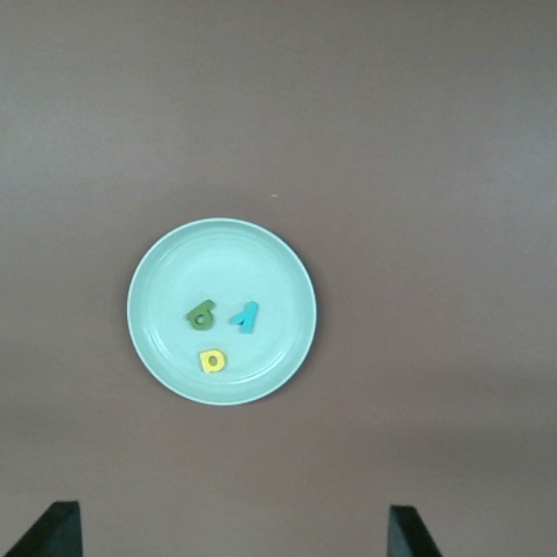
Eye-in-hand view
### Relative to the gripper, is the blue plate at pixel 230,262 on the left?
yes

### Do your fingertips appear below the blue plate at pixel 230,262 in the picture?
yes

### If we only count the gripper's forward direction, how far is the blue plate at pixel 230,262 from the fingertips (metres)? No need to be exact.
roughly 0.41 metres

